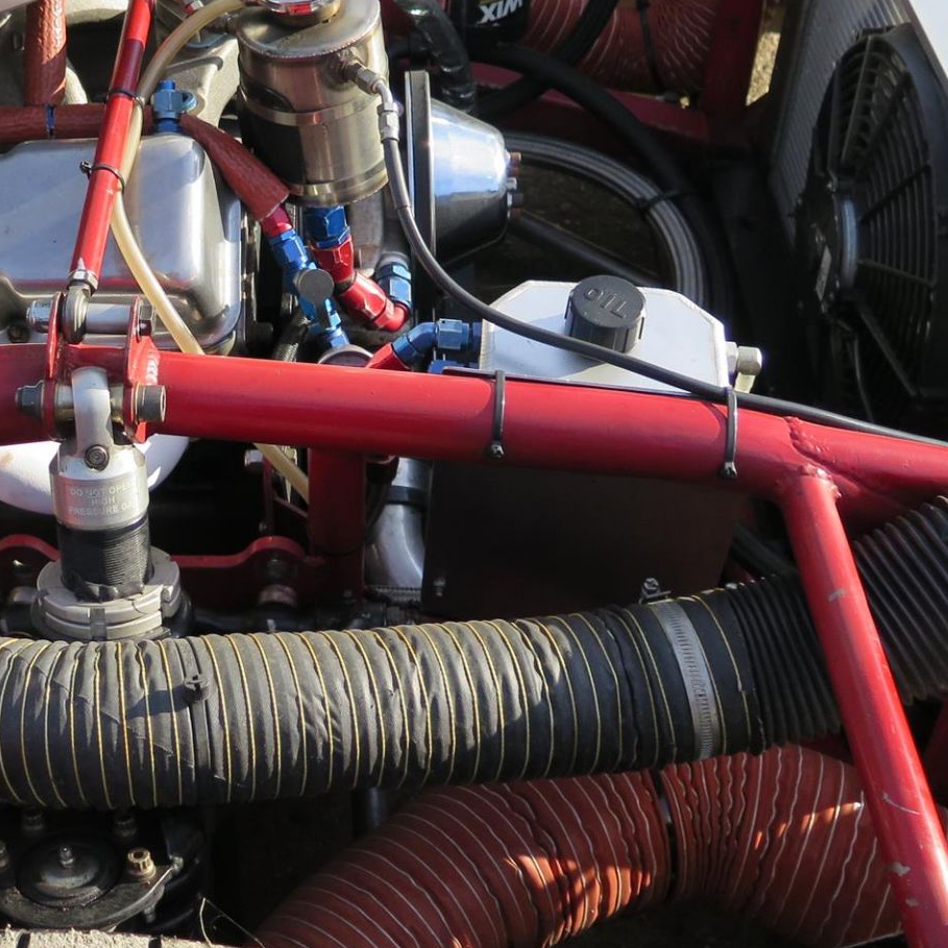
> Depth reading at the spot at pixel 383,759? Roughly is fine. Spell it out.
one hundred thirty-two centimetres
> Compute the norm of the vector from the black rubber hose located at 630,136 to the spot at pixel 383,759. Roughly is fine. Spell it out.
eighty-five centimetres
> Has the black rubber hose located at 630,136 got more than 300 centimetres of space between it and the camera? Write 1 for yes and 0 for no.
0
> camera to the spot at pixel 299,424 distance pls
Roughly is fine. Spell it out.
one hundred forty centimetres
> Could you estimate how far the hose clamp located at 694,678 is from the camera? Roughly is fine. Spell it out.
one hundred thirty-three centimetres
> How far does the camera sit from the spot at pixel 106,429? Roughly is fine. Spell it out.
one hundred thirty-four centimetres
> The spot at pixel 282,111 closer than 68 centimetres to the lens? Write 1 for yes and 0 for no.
0
